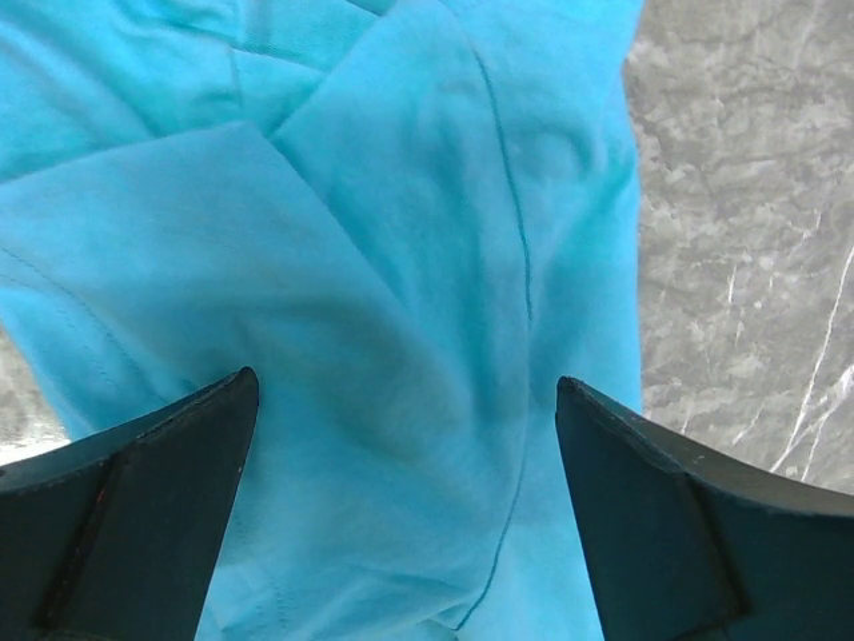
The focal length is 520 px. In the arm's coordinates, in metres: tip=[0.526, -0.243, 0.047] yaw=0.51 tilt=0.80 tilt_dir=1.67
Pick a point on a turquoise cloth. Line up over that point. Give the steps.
Turquoise cloth: pixel (368, 200)
Going straight down, the gripper lands at: (394, 378)
Offset right in the image ≈ -0.006 m
Offset up in the image ≈ 0.053 m
Image right, in the arm's axes = (cos(yaw), sin(yaw)) = (cos(0.51), sin(0.51)) = (0.873, 0.488)
Image up, in the arm's axes = (-sin(yaw), cos(yaw)) = (-0.488, 0.873)
Move = offset right · image right + offset up · image up = -0.006 · (0.873, 0.488) + 0.053 · (-0.488, 0.873) = (-0.031, 0.043) m
Goal = tip + move = (0.526, -0.243) + (-0.031, 0.043) = (0.495, -0.200) m
Length of the move = √((-0.031)² + 0.043²) = 0.053 m
Already lined up (within 0.02 m)? 0.053 ≥ 0.02, so no
